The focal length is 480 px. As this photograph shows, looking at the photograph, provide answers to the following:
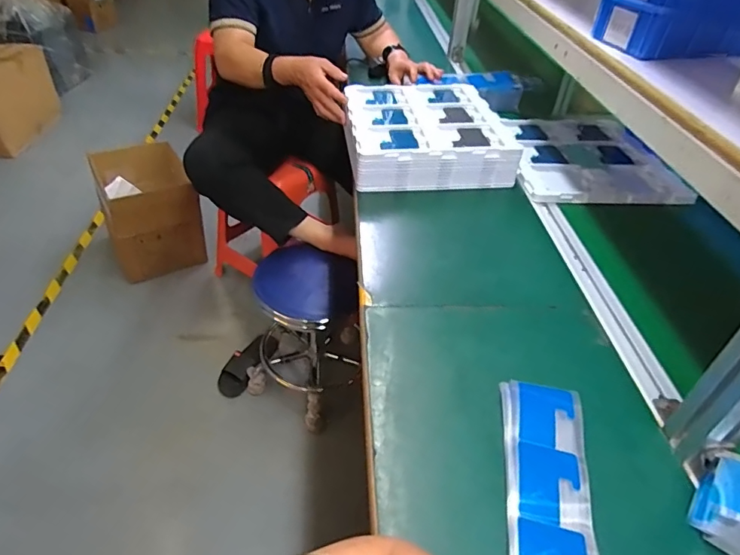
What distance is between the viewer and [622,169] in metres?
0.92

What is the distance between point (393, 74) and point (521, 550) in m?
1.05

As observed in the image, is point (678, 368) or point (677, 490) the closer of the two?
point (677, 490)

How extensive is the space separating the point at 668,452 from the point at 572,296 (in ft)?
0.71

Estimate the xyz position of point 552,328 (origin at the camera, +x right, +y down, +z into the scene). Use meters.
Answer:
(0.223, 0.064, 0.614)

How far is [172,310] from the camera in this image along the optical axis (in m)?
1.56

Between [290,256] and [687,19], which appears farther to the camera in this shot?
[290,256]

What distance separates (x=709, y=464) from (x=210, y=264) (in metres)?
1.57

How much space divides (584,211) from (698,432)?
0.44m

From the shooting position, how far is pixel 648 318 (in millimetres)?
648

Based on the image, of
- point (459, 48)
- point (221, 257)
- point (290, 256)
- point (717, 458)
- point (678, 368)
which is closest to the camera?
point (717, 458)

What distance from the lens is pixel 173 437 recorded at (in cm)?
125.2

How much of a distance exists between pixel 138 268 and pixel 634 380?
151.1 cm

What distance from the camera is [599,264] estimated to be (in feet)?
2.42

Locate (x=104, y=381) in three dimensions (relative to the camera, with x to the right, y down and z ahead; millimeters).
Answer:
(-780, 304, 1335)

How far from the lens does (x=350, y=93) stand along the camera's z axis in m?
0.98

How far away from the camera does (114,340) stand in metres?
1.45

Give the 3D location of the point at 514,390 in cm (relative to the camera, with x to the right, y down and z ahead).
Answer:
(15.3, 12.2, 52.8)

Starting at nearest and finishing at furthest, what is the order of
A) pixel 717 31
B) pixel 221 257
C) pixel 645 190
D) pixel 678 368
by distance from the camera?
1. pixel 678 368
2. pixel 717 31
3. pixel 645 190
4. pixel 221 257

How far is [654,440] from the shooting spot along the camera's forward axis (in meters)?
0.52

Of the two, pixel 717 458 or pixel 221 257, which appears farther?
pixel 221 257

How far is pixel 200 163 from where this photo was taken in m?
1.17

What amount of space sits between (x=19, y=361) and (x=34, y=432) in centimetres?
24.6
